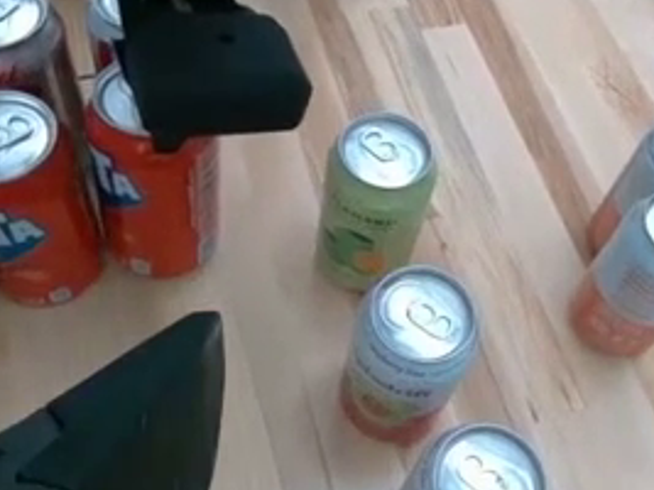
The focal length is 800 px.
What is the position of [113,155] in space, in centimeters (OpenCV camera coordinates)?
(-10.4, -4.5, 40.0)

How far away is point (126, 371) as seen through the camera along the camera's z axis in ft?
0.267

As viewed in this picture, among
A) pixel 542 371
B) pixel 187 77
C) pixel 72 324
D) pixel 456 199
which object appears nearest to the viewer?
pixel 187 77

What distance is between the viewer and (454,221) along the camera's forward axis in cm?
58.0

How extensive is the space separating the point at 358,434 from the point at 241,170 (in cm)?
21.4

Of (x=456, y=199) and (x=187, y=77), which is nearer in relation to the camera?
(x=187, y=77)

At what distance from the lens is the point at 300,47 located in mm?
655

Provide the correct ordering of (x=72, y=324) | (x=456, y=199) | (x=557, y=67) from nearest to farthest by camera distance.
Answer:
(x=72, y=324), (x=456, y=199), (x=557, y=67)

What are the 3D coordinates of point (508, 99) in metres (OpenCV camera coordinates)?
(0.152, -0.122, 0.644)

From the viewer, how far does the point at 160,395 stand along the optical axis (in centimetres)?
7.7

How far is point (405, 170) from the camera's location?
1.487 feet

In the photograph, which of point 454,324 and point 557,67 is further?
point 557,67

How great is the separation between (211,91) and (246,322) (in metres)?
0.263

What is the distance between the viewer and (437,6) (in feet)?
2.268

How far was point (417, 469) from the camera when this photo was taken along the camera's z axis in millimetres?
382

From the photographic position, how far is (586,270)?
1.859 feet

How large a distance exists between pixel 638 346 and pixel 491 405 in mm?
107

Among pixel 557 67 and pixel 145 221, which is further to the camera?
pixel 557 67

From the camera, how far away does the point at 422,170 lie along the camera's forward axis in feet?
1.492

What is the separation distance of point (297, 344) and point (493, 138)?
0.773ft

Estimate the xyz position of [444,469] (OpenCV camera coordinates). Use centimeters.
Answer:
(5.6, 10.4, 36.7)

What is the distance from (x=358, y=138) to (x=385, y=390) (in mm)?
145

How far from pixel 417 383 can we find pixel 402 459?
102mm
